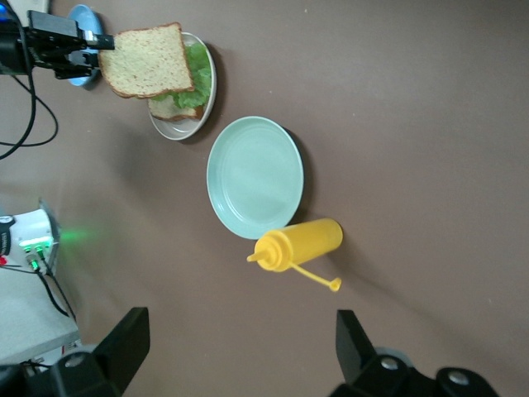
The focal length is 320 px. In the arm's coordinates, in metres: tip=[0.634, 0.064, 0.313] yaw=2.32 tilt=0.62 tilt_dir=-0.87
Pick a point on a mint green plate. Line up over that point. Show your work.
Mint green plate: pixel (254, 165)
Where the gripper would land: (394, 227)
Gap right in the image ≈ -0.227 m
Gap up in the image ≈ 0.084 m
Image right, in the arm's axes = (cos(yaw), sin(yaw)) = (cos(2.32), sin(2.32)) = (-0.681, 0.732)
Image up, in the arm's axes = (-sin(yaw), cos(yaw)) = (-0.732, -0.681)
Move = gap right × image right + gap up × image up = -0.227 × (-0.681, 0.732) + 0.084 × (-0.732, -0.681) = (0.093, -0.223) m
Goal = tip + move = (0.634, 0.064) + (0.093, -0.223) = (0.727, -0.159) m
Length of the move = √(0.093² + (-0.223)²) = 0.242 m
Already lined up (within 0.02 m)? 0.242 ≥ 0.02, so no
